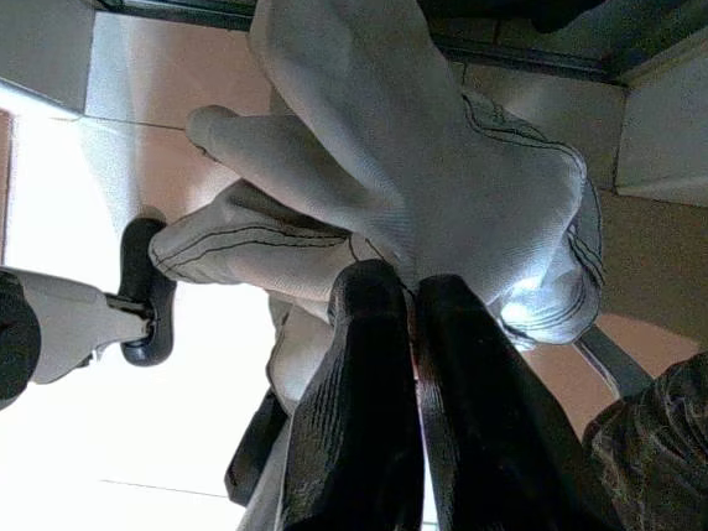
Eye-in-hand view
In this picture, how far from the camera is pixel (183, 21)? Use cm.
About 61.8 cm.
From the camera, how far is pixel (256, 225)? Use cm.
Close to 14.3 cm.
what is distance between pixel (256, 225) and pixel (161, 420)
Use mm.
Straight line: 635 mm.
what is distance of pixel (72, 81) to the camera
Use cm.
The camera is 60.3 cm from pixel (72, 81).
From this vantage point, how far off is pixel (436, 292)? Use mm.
The depth is 87 mm.
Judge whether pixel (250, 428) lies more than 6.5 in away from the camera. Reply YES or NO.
YES
